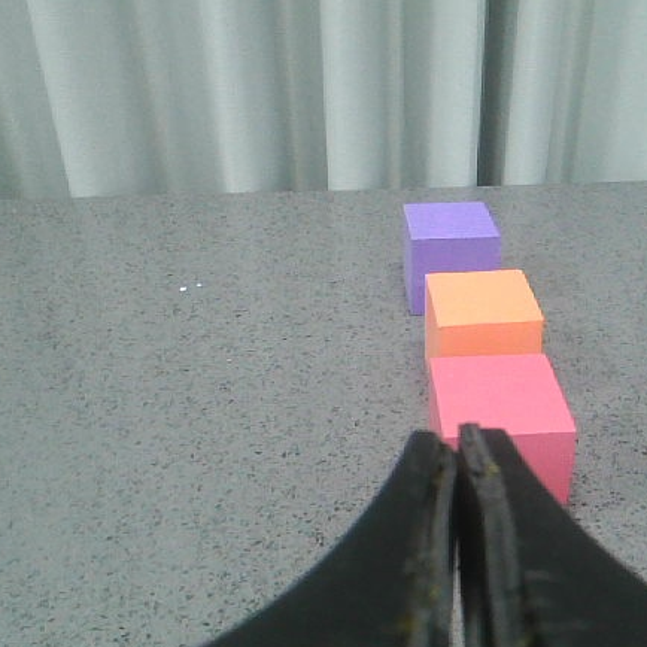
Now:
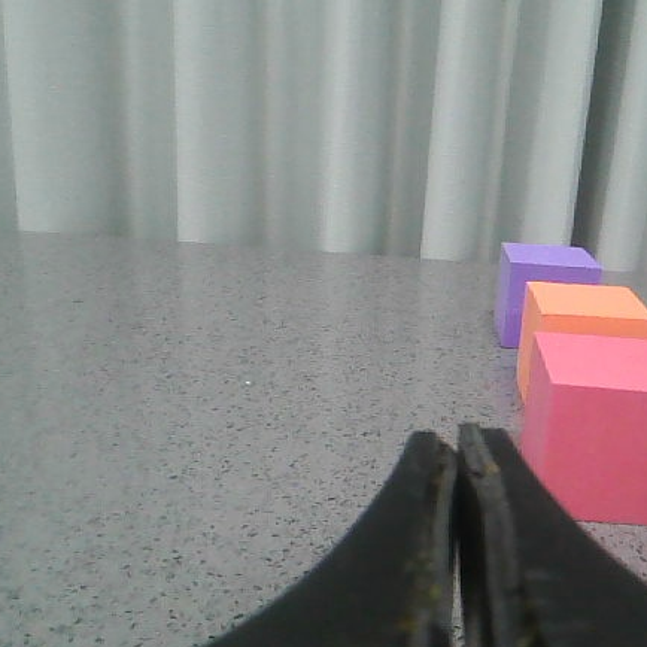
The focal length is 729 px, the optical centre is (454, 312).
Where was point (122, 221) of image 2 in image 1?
[6, 177]
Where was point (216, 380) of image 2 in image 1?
[135, 404]
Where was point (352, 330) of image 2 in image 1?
[264, 311]
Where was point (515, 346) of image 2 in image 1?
[422, 317]
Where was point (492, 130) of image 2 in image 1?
[386, 49]
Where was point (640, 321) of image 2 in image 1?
[529, 324]
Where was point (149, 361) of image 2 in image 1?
[65, 386]
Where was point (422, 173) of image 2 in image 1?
[318, 101]
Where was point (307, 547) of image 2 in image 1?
[240, 605]
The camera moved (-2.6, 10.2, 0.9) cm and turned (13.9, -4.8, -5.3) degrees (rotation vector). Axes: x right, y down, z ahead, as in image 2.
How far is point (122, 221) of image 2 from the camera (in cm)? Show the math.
In image 1: (6, 177)
Lens distortion: small
Without the rotation = (6, 177) rotated by (-13.9, 4.8, 5.3) degrees = (100, 322)
Disparity in y = 322 − 221 = 101 px
Pixels from centre = 322 − 312 = 10 px
Depth = (focal length × move down − pixels from centre × move ahead) / disparity = (729 × 10.2 − 10 × 0.9) / 101 = (7435.8 − 9) / 101 = 7426.8 / 101 = 73.5 cm
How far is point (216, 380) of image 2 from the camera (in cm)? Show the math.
In image 1: (135, 404)
Lens distortion: small
Without the rotation = (135, 404) rotated by (-13.9, 4.8, 5.3) degrees = (174, 558)
Disparity in y = 558 − 380 = 178 px
Pixels from centre = 558 − 312 = 246 px
Depth = (focal length × move down − pixels from centre × move ahead) / disparity = (729 × 10.2 − 246 × 0.9) / 178 = (7435.8 − 221.4) / 178 = 7214.4 / 178 = 40.5 cm
